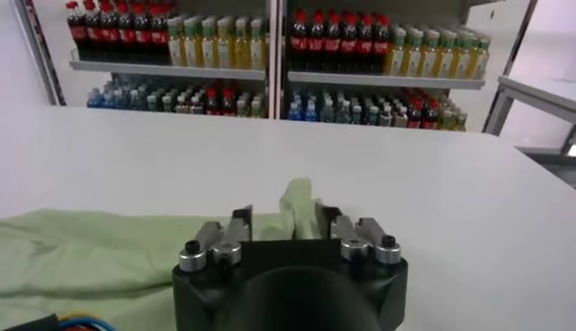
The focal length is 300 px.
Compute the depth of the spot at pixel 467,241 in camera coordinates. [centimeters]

32.0 cm

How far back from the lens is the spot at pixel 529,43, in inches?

71.6 in

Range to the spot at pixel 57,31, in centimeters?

194.9 cm

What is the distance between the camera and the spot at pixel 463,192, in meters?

0.403 m

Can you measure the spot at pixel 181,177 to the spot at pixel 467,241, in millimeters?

354 mm

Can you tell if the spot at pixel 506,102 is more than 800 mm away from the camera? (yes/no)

yes

